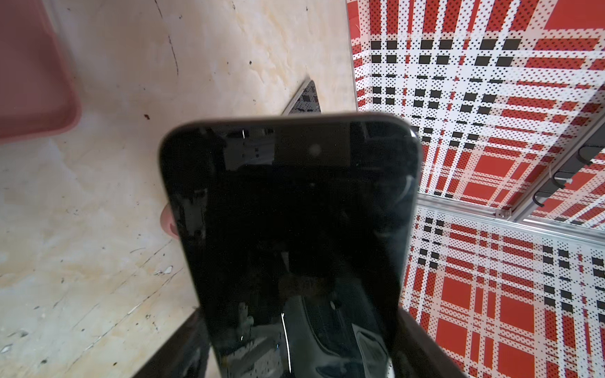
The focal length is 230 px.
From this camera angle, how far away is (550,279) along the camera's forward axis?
0.65 m

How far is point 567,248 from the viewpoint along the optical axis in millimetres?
676

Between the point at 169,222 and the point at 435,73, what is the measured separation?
0.57 meters

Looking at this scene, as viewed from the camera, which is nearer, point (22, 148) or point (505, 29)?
point (22, 148)

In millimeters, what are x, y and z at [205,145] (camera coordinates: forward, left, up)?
(61, 25, 11)

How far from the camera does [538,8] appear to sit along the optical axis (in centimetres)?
36.8

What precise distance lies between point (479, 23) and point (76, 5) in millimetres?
546

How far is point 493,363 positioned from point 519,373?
0.05 meters

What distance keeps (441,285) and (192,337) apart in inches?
31.88

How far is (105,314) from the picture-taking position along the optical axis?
161 millimetres

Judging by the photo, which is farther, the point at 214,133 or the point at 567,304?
the point at 567,304

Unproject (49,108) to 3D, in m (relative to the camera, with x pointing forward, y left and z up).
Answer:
(0.118, 0.128, 0.038)

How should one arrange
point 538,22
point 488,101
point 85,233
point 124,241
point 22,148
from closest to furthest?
1. point 22,148
2. point 85,233
3. point 124,241
4. point 538,22
5. point 488,101

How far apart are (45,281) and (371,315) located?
174mm

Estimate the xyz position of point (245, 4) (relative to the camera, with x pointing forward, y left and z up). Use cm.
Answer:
(21.6, 5.2, 15.8)

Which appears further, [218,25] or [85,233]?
[218,25]

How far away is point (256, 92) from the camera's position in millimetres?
253

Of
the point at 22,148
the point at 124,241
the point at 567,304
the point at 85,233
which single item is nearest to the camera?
the point at 22,148

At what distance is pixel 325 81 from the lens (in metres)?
0.40

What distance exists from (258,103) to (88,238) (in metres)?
0.18

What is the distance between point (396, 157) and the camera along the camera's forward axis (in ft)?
0.20

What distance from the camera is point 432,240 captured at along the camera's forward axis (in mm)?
777

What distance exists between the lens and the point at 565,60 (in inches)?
15.79
